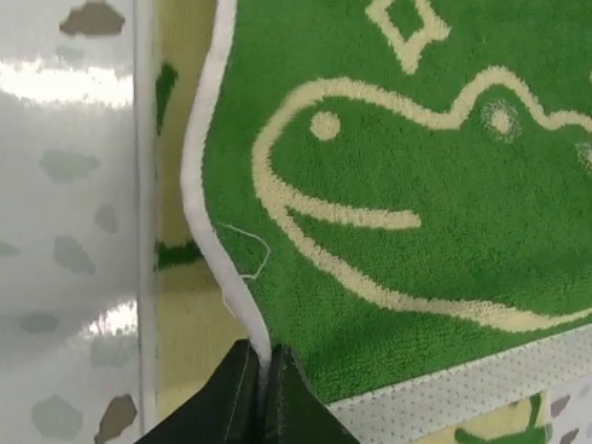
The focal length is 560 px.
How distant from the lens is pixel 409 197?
7.75 inches

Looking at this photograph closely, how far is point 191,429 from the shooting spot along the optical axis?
85 millimetres

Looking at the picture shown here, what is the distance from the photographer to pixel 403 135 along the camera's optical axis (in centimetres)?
20.6

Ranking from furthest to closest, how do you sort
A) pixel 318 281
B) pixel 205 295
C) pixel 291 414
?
pixel 205 295 > pixel 318 281 > pixel 291 414

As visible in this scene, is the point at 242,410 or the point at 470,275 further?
the point at 470,275

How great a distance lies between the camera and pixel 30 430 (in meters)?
0.180

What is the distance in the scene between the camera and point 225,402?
0.097 m

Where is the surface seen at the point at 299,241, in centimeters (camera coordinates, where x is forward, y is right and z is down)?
(17.6, 0.1, 0.6)

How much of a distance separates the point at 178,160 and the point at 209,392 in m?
0.108

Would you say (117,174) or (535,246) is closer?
(117,174)

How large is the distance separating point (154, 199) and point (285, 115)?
0.053 m

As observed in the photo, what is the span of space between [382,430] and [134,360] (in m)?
0.093

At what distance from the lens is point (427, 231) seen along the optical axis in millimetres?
193

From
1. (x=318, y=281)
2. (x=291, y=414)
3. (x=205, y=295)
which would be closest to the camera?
(x=291, y=414)

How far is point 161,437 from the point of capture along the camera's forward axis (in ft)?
0.269

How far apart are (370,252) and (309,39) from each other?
0.077 metres

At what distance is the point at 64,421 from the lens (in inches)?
7.29

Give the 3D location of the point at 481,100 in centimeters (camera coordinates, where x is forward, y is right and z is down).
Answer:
(22.5, 7.4, -4.8)

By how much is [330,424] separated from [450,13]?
0.185m

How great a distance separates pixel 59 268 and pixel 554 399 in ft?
0.962

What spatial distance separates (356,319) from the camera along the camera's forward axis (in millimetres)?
170

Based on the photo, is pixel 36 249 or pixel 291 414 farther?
pixel 36 249

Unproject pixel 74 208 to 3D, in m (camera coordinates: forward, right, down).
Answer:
(0.178, -0.071, -0.004)
